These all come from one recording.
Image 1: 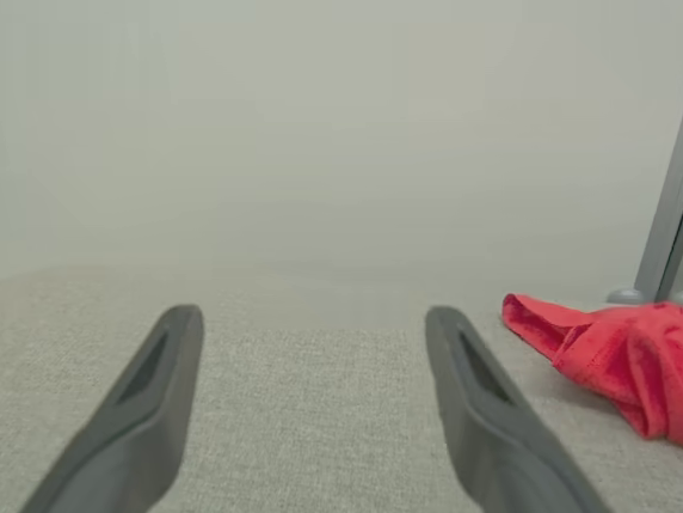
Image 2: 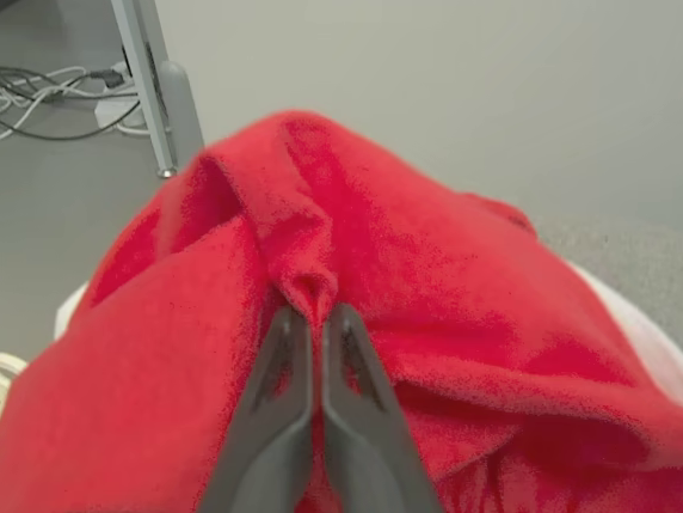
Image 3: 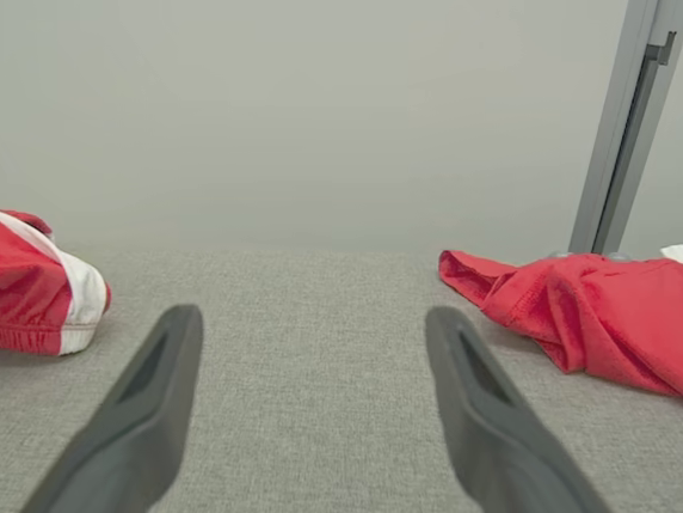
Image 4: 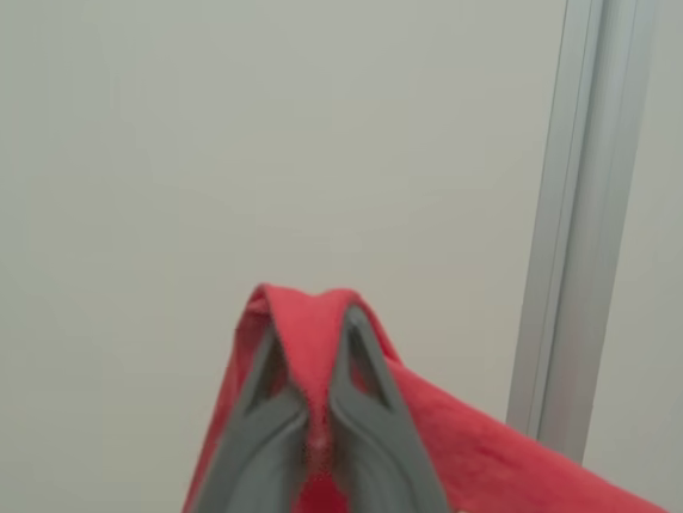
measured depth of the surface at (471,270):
15.6 inches.
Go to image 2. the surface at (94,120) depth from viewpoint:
42.3 inches.
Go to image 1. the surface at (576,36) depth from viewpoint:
23.7 inches.
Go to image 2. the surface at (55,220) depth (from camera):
34.1 inches.
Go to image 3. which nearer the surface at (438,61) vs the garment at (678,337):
The garment at (678,337).
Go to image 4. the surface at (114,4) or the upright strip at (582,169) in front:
The surface at (114,4).
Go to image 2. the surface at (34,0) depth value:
63.8 inches.
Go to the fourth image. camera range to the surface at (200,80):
14.1 inches.
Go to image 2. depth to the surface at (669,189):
19.8 inches.
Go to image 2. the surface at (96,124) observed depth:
41.8 inches.
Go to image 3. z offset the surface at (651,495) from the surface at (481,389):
5.7 inches.
